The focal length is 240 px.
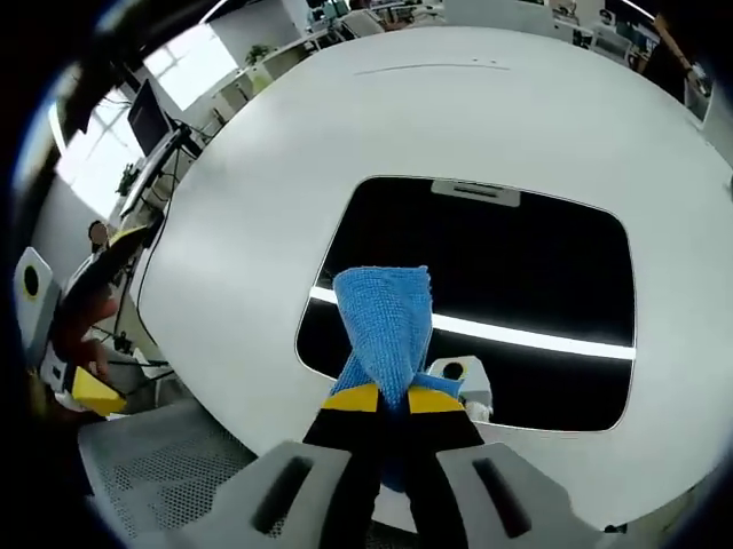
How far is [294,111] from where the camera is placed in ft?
1.065

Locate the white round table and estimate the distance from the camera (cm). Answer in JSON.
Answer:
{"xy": [344, 126], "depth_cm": 24.8}

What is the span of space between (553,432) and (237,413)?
230 mm

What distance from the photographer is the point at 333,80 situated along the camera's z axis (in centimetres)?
35.0

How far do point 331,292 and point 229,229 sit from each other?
0.564ft

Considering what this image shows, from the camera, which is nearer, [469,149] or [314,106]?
[469,149]

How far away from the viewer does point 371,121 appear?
0.777ft

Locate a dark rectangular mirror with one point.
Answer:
[494, 286]

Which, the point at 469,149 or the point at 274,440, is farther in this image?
the point at 469,149

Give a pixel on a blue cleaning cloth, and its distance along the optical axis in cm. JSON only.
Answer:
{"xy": [386, 320], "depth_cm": 10.7}

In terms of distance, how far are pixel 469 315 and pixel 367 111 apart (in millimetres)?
268

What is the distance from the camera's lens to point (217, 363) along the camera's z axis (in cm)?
17.6

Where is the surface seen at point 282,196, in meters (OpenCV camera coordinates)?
(-0.101, -0.086, 0.226)

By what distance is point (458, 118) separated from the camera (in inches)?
8.03

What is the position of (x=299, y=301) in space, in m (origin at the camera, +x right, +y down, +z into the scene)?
(-0.060, 0.017, 0.173)

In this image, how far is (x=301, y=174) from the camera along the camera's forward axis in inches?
9.10

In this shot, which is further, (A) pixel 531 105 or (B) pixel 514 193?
(A) pixel 531 105

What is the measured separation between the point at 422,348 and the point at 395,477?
2.53 inches

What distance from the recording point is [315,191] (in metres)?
0.213

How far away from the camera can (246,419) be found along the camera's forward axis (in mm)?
148
